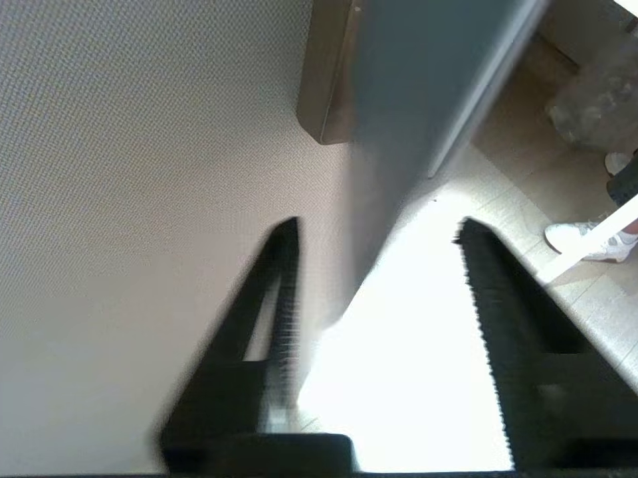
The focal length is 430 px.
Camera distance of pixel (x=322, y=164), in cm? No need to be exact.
roughly 26 cm
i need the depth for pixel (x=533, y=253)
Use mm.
roughly 1337 mm
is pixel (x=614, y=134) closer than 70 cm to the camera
no
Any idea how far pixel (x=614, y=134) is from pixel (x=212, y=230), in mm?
roughly 1773 mm
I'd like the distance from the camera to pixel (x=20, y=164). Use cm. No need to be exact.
roughly 18 cm
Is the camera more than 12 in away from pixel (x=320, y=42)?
no
